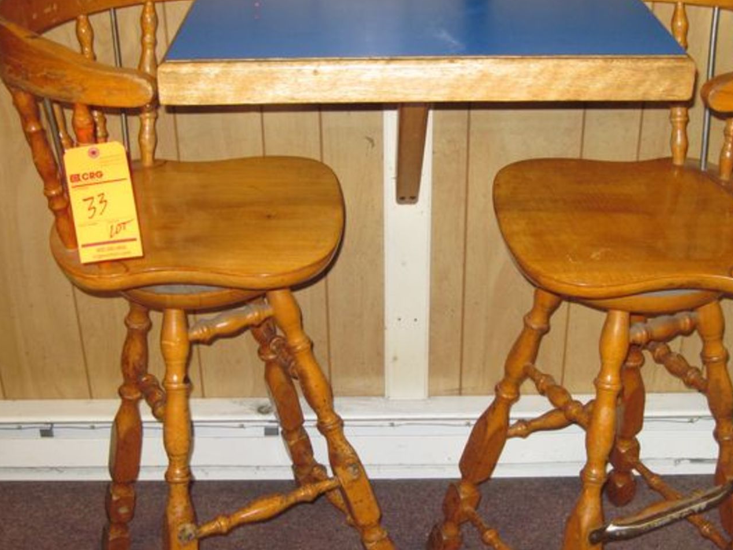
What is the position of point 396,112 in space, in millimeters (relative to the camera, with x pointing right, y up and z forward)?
(51, 270, 1682)

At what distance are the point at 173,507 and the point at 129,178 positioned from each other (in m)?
0.51

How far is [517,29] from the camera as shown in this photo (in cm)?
116

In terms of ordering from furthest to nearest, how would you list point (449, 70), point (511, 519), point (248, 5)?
point (511, 519) > point (248, 5) > point (449, 70)

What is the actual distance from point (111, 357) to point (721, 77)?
4.27 ft

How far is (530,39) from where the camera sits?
1126 millimetres

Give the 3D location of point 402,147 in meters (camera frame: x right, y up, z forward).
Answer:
(0.06, 0.20, 1.58)

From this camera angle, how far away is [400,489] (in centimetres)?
199

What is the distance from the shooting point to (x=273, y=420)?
6.41ft

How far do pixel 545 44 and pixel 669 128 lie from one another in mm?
745

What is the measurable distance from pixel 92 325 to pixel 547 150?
3.05ft

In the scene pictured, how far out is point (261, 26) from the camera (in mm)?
1195

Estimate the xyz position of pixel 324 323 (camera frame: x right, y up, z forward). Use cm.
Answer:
(-8, -9, 195)

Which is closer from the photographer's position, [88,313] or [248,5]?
[248,5]

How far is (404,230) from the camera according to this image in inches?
71.0

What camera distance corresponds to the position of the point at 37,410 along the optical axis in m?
2.00

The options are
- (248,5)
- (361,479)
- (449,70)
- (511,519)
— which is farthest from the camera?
(511,519)

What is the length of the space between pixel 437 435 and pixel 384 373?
6.3 inches

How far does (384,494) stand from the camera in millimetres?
1980

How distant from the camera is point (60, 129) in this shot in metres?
1.65

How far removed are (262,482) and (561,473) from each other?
0.60 m

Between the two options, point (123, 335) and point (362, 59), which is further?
point (123, 335)

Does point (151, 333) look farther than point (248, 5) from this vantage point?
Yes
